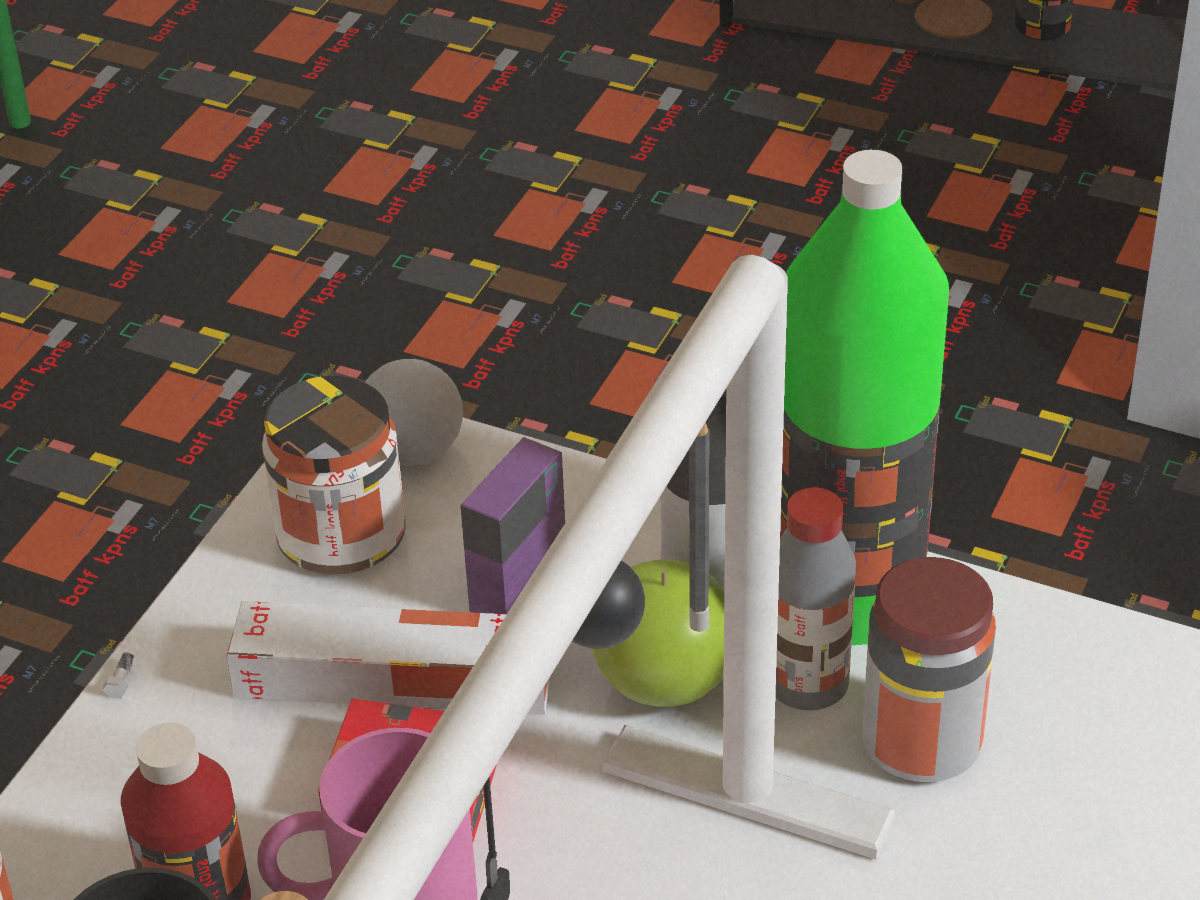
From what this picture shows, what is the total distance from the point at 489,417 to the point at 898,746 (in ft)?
5.147

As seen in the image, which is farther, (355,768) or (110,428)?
(110,428)

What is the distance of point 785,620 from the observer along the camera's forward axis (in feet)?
4.745

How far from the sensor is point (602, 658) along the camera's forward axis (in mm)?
1463

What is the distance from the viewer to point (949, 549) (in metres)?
2.781

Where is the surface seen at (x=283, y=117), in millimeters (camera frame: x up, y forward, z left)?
(431, 3397, 410)

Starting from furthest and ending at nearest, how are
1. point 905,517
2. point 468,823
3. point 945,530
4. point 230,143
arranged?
1. point 230,143
2. point 945,530
3. point 905,517
4. point 468,823

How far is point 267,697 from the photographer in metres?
1.502

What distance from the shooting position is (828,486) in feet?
4.739

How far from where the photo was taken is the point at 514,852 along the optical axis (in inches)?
55.82

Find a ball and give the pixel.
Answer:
[419,408]

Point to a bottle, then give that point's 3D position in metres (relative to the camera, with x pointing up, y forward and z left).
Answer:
[814,603], at (-0.084, 1.429, -0.117)

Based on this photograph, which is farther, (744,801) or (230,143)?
(230,143)

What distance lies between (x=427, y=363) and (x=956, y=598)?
40.4 centimetres

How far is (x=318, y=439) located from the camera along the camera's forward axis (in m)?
1.520

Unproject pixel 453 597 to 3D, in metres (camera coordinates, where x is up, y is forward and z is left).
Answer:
(-0.088, 1.561, 0.087)

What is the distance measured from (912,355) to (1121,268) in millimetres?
1808

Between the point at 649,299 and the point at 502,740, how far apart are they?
2.135m

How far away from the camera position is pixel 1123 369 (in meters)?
2.989
